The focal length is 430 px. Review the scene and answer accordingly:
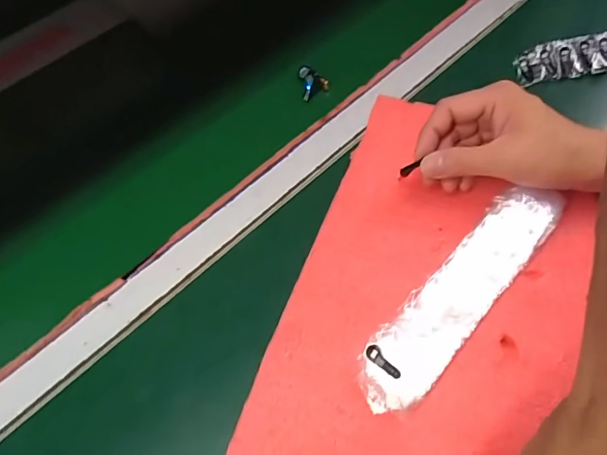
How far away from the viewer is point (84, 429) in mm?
337

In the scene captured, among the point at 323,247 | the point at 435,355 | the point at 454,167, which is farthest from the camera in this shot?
the point at 323,247

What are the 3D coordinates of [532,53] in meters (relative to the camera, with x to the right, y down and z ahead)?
(0.237, -0.179, 0.413)

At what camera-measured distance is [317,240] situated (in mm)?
367

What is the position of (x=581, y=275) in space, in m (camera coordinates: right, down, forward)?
(0.216, 0.037, 0.309)

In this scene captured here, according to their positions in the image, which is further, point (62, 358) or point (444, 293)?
point (62, 358)

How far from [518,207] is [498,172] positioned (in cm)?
4.0

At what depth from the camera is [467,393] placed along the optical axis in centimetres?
29.0

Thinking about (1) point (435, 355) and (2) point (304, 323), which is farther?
(2) point (304, 323)

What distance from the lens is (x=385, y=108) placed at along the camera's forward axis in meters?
0.422

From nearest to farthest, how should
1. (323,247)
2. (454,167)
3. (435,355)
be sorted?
(435,355), (454,167), (323,247)

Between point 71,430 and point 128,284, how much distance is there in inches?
4.37

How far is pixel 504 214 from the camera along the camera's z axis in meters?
0.322

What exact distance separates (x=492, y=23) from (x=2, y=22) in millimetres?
781

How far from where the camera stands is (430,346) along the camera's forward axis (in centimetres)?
29.0

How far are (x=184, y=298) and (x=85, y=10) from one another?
17.17 inches

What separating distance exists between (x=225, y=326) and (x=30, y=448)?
0.153m

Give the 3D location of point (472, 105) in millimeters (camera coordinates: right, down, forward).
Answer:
(130, -93, 312)

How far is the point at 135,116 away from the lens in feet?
2.897

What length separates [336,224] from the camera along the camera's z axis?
1.210 ft

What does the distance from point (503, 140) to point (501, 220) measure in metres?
0.064

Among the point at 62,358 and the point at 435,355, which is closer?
the point at 435,355

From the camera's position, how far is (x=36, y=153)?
90.4cm
